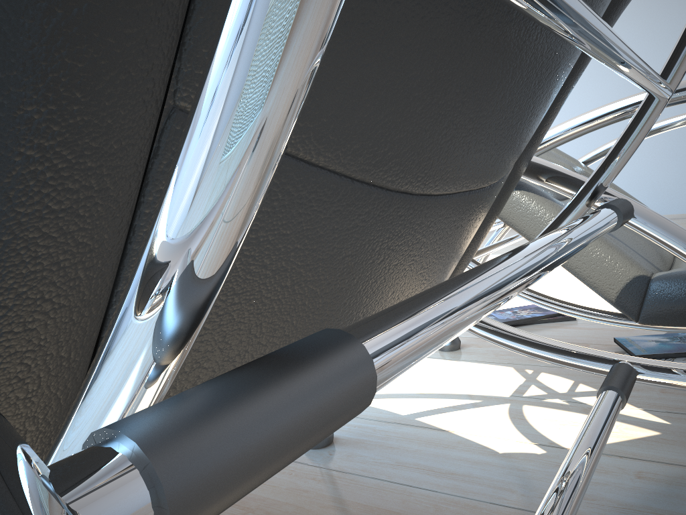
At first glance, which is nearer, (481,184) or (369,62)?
(369,62)

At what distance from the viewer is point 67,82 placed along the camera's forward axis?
194mm

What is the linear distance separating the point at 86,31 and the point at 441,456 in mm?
1171

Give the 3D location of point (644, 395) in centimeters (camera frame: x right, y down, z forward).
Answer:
(72, 33, 142)

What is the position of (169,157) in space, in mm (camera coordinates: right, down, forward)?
(-74, -43, 254)

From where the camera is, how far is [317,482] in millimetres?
1167

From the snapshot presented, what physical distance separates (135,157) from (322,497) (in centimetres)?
100

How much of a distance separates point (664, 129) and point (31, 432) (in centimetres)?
165

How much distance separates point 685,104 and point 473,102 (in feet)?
18.1

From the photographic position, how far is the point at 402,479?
1142 millimetres

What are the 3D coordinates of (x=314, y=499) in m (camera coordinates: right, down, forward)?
(-0.05, 0.45, 1.10)

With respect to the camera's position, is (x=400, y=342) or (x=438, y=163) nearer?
(x=400, y=342)

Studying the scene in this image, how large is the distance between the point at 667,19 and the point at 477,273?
225 inches

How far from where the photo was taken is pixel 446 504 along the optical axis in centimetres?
104

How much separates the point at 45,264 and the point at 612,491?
1.06 meters

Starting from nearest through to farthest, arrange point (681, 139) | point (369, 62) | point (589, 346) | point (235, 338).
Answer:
point (369, 62)
point (235, 338)
point (589, 346)
point (681, 139)

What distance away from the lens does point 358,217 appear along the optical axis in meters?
0.35

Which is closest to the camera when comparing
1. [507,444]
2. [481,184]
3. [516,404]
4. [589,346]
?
[481,184]

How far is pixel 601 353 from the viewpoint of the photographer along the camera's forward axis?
2.55ft

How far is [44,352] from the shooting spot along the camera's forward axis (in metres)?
0.25

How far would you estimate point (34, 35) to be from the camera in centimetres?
18

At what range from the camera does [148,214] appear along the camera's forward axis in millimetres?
264

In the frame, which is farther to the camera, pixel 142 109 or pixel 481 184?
pixel 481 184
